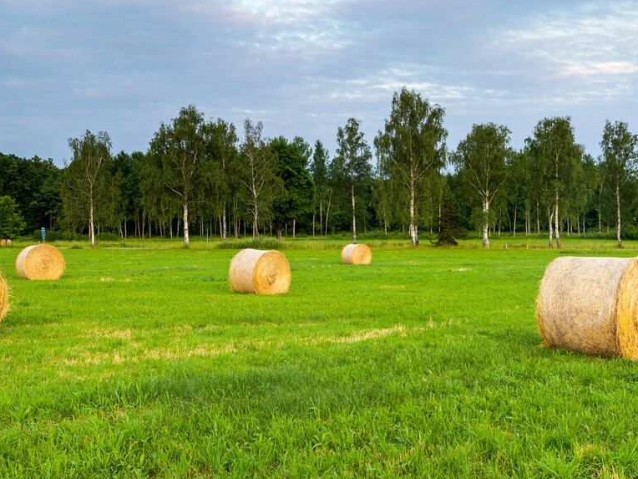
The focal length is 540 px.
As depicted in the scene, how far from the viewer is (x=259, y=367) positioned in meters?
8.38

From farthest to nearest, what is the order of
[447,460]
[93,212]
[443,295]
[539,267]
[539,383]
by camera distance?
[93,212]
[539,267]
[443,295]
[539,383]
[447,460]

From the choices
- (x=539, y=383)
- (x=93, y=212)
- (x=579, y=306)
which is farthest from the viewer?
(x=93, y=212)

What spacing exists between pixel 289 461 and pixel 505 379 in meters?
4.02

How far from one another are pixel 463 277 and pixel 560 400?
19.9 m

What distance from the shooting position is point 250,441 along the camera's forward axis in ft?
17.8

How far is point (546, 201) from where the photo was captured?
68.7m

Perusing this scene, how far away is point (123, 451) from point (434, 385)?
4.06 meters

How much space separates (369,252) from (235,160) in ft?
118

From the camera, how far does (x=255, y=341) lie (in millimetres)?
10680

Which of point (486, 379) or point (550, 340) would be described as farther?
point (550, 340)

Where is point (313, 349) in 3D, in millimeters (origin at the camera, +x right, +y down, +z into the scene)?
(-107, 1969, 9796)

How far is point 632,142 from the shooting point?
229 feet

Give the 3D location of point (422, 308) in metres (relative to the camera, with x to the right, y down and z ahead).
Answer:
(2.98, 1.99, 15.99)

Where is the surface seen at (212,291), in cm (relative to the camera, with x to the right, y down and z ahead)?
(-409, 198, 2052)

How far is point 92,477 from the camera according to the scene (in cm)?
464

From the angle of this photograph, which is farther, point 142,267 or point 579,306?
point 142,267

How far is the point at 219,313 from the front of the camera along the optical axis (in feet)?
48.4

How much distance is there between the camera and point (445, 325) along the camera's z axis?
42.5 ft

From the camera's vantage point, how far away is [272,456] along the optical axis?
16.5 ft

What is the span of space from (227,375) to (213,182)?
59443 millimetres

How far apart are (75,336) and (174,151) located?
56.3 metres

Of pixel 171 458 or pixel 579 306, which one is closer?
pixel 171 458
